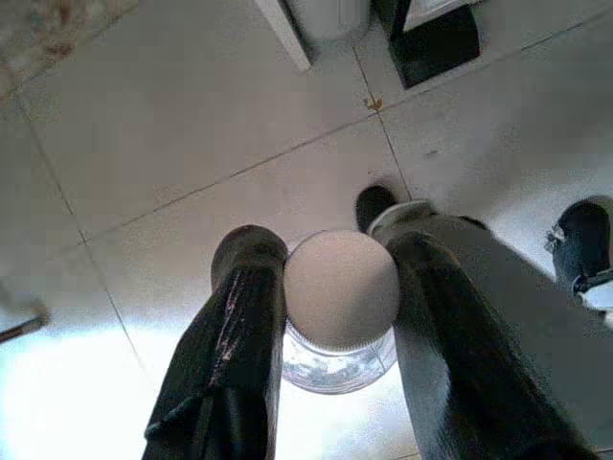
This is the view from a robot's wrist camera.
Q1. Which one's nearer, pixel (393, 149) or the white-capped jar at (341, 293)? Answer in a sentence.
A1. Comparing how far pixel (393, 149) and the white-capped jar at (341, 293) are from the camera, the nearer is the white-capped jar at (341, 293).

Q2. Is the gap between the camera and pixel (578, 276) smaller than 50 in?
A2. Yep

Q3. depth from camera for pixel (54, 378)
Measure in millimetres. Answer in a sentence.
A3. From the lens, pixel (54, 378) is about 789 mm away.

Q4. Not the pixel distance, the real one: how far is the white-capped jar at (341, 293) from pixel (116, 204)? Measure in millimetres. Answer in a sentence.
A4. The direct distance between the white-capped jar at (341, 293) and pixel (116, 204) works out to 706 mm.

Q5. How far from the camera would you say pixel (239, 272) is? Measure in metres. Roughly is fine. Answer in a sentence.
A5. Pixel (239, 272) appears at a camera distance of 0.08 m.

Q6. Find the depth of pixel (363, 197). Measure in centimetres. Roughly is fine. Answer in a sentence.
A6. From the viewpoint of this photo, pixel (363, 197) is 61 cm away.

